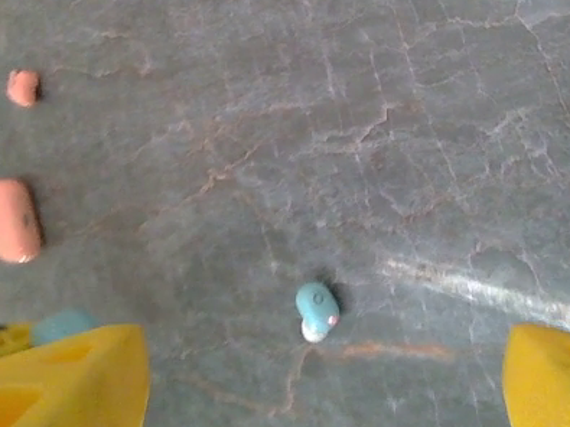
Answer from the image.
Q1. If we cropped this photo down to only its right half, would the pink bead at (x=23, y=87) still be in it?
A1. no

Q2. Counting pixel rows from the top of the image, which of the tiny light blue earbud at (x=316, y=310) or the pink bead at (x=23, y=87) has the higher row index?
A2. the tiny light blue earbud

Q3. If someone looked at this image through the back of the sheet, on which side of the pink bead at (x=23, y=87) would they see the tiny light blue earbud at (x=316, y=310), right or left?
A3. left

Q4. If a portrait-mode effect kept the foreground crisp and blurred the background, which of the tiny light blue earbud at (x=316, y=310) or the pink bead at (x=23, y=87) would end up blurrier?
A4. the pink bead

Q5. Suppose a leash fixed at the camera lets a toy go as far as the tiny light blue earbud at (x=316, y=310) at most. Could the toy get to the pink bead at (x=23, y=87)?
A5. no

